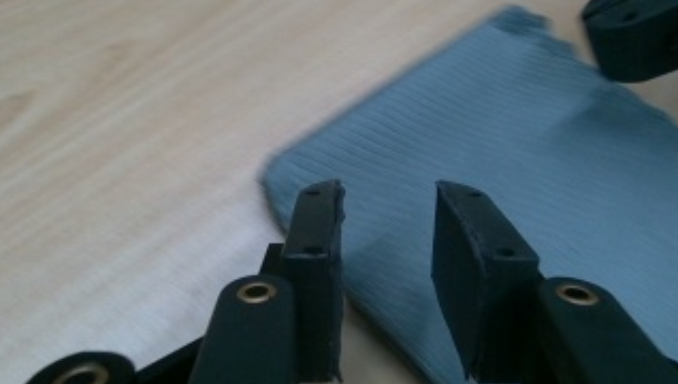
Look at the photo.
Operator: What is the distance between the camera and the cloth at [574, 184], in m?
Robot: 0.138
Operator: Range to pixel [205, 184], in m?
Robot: 0.136
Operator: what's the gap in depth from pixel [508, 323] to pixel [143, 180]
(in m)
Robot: 0.062
